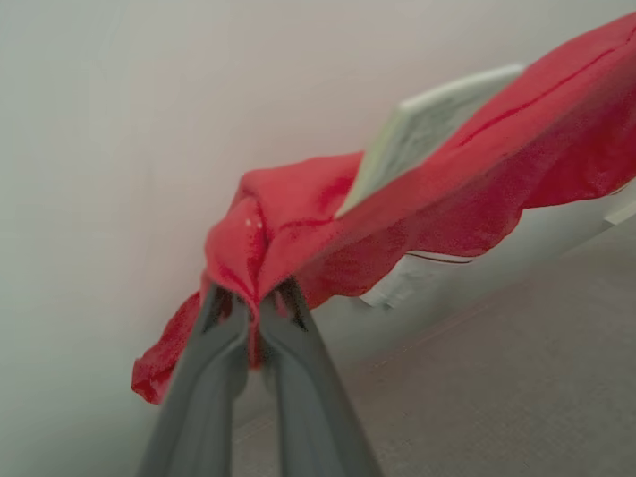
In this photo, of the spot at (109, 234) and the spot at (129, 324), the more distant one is the spot at (129, 324).
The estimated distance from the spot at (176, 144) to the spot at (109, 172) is 45 mm.
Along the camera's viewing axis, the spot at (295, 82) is 280 mm out.
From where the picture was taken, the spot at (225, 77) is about 256 mm away.
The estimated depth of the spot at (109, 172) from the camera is 255 mm.
